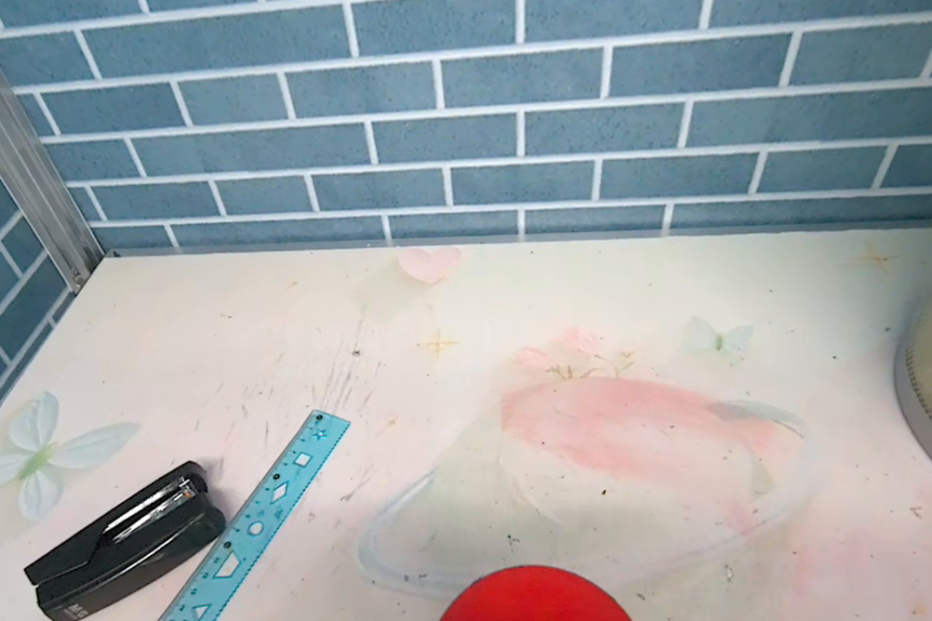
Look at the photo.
Input: Hooking the black stapler and towing it leftward across the picture would take it which way, away from the centre or toward the centre?
Output: Away from the centre
Input: Suppose a camera move to centre the black stapler is too small. Which side of centre will the black stapler still be on, left or right?
Output: Left
